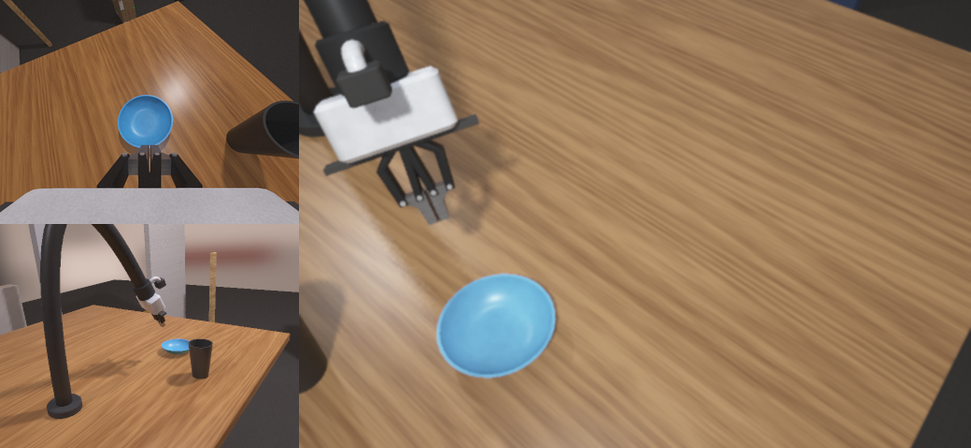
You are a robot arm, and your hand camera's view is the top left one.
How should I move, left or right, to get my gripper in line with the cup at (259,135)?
right
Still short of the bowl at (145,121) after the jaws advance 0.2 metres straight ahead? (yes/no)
No
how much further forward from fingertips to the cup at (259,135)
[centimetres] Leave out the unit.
2.2
